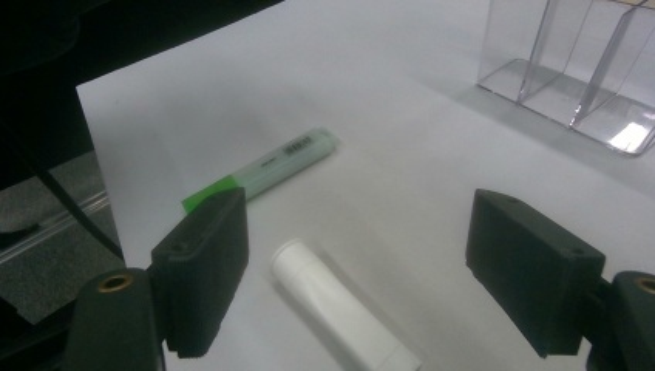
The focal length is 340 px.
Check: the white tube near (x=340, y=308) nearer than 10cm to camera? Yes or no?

no

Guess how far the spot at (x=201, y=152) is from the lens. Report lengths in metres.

0.289m

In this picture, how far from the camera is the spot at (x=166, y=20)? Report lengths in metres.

0.936m

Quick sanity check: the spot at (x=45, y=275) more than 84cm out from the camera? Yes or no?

yes

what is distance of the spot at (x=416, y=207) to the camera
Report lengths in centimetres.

21.7cm

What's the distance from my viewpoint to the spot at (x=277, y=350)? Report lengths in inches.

6.8in

